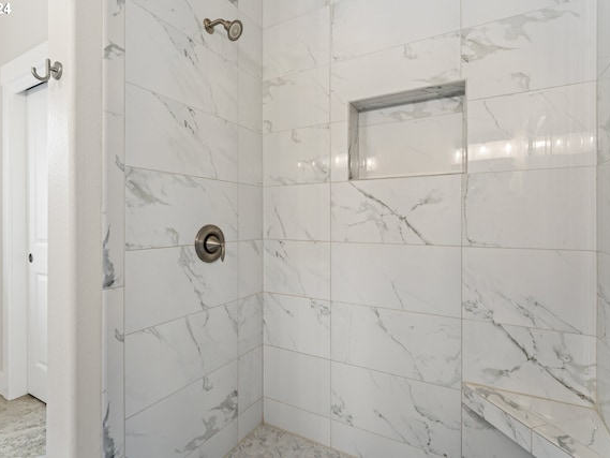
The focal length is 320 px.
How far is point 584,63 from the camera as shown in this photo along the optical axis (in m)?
1.09

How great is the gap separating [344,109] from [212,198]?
2.42 ft

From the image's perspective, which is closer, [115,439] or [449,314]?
[115,439]

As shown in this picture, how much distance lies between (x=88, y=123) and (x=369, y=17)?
1238 mm

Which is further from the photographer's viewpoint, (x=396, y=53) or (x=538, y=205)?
(x=396, y=53)

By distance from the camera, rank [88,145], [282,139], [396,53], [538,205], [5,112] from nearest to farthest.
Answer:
[88,145] < [538,205] < [396,53] < [282,139] < [5,112]

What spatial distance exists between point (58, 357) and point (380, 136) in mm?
1497

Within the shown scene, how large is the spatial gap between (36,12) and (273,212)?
181 cm

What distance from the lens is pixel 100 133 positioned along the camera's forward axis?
3.28ft

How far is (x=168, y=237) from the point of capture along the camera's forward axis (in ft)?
3.99

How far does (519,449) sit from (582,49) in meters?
1.43

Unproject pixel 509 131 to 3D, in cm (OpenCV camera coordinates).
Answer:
(76, -36, 118)

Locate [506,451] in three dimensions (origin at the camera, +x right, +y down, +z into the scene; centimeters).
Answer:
(75, 83, 119)

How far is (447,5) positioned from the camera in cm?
128

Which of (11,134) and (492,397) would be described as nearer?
(492,397)

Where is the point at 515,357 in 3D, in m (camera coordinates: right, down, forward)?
(0.78, 0.48, 1.18)

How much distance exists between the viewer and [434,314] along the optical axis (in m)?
1.31

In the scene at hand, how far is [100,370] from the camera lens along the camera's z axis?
3.29ft

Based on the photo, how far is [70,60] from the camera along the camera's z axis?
94 centimetres

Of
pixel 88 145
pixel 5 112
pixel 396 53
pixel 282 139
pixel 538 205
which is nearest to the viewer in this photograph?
pixel 88 145

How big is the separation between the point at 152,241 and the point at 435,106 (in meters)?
1.30

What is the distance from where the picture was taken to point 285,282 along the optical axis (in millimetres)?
1681

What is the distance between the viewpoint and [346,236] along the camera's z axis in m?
1.50
